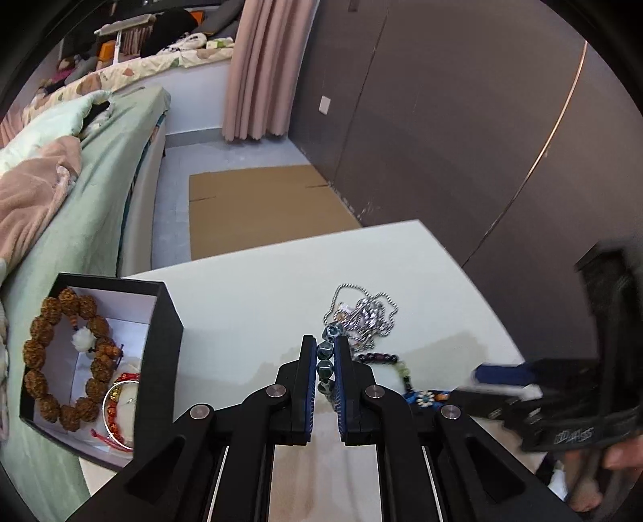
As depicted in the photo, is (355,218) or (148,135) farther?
(355,218)

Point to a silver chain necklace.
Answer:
(364, 310)

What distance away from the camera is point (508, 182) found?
1.460 ft

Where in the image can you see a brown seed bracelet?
[44,353]

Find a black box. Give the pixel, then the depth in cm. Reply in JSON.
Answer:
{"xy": [160, 338], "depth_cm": 12.0}

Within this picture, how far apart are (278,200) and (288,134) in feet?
2.614

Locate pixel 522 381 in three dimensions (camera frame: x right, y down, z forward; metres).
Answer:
(0.164, 0.085, 0.142)

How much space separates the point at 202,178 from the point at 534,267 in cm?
132.9

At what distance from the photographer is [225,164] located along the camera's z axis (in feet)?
3.767

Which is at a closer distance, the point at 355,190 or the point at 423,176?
the point at 423,176

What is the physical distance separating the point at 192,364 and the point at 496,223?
0.682 meters

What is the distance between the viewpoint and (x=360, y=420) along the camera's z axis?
70mm

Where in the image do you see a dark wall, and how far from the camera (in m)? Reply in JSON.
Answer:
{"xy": [463, 119], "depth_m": 0.494}

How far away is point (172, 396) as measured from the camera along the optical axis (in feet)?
0.438

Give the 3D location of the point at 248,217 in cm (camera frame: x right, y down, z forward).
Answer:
(-29.6, -24.6, 92.3)

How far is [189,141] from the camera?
123.1 cm

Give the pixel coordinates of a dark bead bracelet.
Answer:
[382,357]

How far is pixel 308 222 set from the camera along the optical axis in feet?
3.189

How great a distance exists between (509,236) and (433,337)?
1.556 ft

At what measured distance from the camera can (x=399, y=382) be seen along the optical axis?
0.606ft

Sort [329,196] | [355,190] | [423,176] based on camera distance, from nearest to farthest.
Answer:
[423,176] < [355,190] < [329,196]

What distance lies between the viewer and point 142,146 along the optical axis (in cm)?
52.4

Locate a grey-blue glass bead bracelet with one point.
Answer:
(327, 363)
